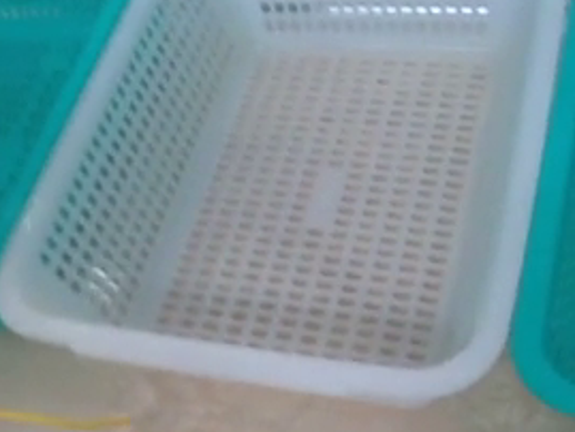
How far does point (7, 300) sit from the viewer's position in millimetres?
429

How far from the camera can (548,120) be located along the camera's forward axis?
43.0 cm

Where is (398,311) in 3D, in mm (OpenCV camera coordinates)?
(65, 56, 492)

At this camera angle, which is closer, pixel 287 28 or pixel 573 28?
pixel 573 28

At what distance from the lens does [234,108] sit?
622mm

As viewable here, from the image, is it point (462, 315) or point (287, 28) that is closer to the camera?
point (462, 315)

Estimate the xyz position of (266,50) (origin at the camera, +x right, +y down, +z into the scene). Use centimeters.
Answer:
(-1.6, -12.2, 65.1)

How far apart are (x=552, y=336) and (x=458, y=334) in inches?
3.70

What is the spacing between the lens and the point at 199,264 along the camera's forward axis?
544 mm

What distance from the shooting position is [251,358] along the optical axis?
1.243 ft

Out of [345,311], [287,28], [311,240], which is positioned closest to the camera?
[345,311]

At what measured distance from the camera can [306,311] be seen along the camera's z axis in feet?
1.658

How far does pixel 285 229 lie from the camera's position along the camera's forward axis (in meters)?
0.546

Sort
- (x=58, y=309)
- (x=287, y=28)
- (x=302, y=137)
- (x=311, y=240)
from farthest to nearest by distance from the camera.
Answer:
(x=287, y=28) > (x=302, y=137) > (x=311, y=240) > (x=58, y=309)

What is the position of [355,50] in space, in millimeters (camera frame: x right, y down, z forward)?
(49, -118, 631)

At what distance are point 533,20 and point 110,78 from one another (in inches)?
9.96

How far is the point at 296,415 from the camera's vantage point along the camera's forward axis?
0.472 m

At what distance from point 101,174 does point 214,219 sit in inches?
3.39

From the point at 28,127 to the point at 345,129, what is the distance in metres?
0.250

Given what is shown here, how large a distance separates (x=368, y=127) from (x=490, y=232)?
6.59 inches

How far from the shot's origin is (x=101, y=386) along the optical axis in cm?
51.1

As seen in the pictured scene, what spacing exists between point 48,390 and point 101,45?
0.217 metres

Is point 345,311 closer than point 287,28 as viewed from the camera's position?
Yes
